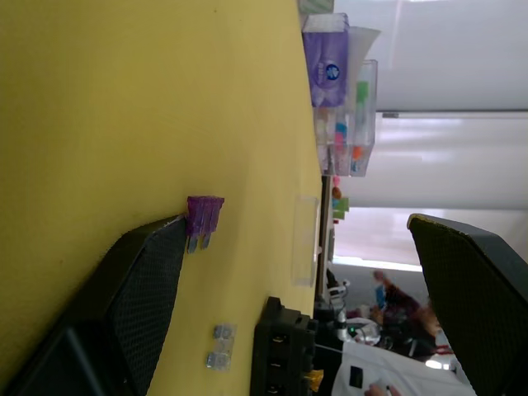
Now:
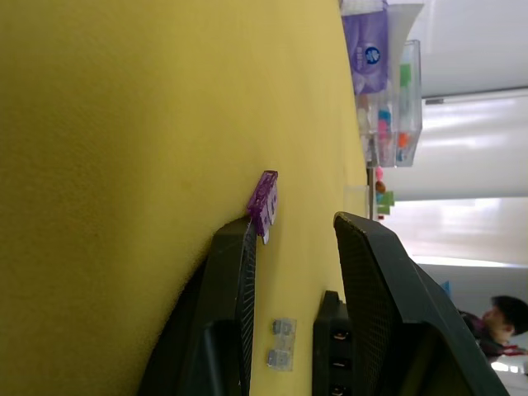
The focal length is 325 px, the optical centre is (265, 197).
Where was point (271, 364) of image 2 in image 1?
[210, 365]
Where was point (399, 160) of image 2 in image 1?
[353, 170]
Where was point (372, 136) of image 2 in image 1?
[329, 146]
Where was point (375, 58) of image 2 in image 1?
[335, 74]
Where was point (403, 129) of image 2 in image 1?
[358, 143]
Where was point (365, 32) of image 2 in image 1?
[326, 50]
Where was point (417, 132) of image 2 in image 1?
[370, 146]
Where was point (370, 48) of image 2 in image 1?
[331, 65]
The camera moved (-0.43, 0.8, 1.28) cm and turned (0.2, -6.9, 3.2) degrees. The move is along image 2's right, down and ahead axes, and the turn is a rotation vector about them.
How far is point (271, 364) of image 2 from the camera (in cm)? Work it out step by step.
In image 1: (210, 365)
Lens distortion: small
With the camera's turn undone = (210, 365) rotated by (-0.2, 6.9, -3.2) degrees = (259, 366)
Parallax in x = 259 - 271 = -12 px
Pixels from centre = 259 - 265 = -6 px
Depth = (focal length * move right - pixels from centre * move ahead) / parallax = (325 * (-0.43) - (-6) * 1.28) / (-12) = (-139.75 - (-7.68)) / (-12) = -132.07 / (-12) = 11.0 cm
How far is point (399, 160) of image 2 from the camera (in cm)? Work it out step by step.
In image 1: (353, 170)
Lens distortion: small
With the camera's turn undone = (353, 170) rotated by (-0.2, 6.9, -3.2) degrees = (395, 164)
Parallax in x = 395 - 399 = -4 px, too small to triangulate
Depth by eye: about 77.5 cm
